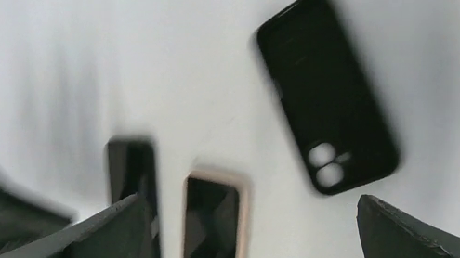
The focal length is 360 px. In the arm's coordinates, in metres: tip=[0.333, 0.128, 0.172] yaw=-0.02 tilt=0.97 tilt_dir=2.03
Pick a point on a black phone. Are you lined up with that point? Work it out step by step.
Black phone: pixel (131, 154)
Going straight down, the gripper lands at: (362, 174)
Offset right in the picture ≈ -0.251 m
Offset up in the picture ≈ 0.010 m
Picture right, in the arm's axes = (cos(yaw), sin(yaw)) = (cos(-0.02), sin(-0.02)) = (1.000, -0.020)
Picture up, in the arm's axes = (-sin(yaw), cos(yaw)) = (0.020, 1.000)
Move = offset right * picture right + offset up * picture up = -0.251 * (1.000, -0.020) + 0.010 * (0.020, 1.000) = (-0.251, 0.015) m
Target = tip + move = (0.333, 0.128) + (-0.251, 0.015) = (0.082, 0.143) m
Length of the move = sqrt((-0.251)^2 + 0.015^2) = 0.251 m
Lined up (within 0.02 m)? 0.251 >= 0.02, so no
